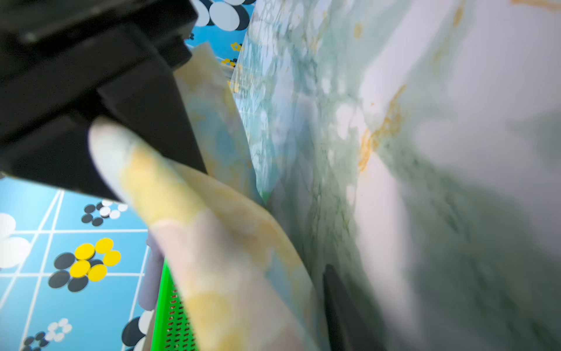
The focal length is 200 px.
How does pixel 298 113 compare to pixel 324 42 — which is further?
pixel 298 113

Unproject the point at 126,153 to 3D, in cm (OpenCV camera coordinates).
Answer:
(-5.0, -0.3, 6.0)

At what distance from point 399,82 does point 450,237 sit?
0.062 meters

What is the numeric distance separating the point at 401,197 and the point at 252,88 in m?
0.318

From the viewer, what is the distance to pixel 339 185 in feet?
0.388

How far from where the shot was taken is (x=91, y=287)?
457 mm

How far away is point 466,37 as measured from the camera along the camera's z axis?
0.066 m

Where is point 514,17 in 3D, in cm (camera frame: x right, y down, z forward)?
(6.5, -4.0, 5.6)

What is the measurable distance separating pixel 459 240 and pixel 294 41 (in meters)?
0.208

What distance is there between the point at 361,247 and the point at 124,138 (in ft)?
0.347

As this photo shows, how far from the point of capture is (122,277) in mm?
486

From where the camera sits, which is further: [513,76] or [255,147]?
[255,147]

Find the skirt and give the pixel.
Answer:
(230, 258)

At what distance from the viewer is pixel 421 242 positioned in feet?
0.242

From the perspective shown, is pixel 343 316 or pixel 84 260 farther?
pixel 84 260

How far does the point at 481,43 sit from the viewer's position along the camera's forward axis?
6.3 centimetres

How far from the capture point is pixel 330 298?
7.3cm

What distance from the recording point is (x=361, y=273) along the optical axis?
97 millimetres
